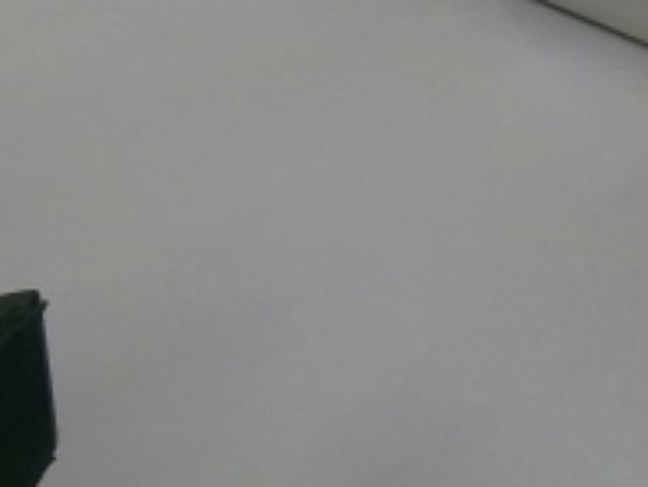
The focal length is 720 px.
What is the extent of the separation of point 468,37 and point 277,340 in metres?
0.240

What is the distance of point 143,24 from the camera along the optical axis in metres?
0.348

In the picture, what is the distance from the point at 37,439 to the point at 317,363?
0.377ft

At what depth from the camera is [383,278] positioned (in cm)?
22.4

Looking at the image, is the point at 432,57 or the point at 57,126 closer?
the point at 57,126

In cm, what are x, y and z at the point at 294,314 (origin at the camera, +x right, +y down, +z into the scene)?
(-0.9, 2.1, 20.8)

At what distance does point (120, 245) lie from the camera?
0.222 metres

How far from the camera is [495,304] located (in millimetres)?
220

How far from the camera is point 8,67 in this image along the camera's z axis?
302mm

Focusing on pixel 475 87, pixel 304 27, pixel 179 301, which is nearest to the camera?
pixel 179 301

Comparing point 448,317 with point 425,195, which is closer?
point 448,317

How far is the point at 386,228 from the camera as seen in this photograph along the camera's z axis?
0.245 m

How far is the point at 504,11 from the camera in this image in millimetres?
414

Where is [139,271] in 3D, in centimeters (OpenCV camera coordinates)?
(-5.6, 0.9, 21.5)

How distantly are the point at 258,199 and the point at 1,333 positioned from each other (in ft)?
0.571

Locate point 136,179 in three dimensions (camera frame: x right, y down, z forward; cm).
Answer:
(-6.6, -2.2, 25.0)

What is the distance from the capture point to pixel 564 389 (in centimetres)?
19.6

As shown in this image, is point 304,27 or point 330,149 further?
point 304,27

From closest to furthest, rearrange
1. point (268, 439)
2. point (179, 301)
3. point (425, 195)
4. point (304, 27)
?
point (268, 439), point (179, 301), point (425, 195), point (304, 27)

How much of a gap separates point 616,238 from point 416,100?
10.8cm

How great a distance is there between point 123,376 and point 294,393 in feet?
0.146

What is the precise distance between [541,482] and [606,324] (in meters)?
0.067

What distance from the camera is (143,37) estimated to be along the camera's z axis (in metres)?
0.337
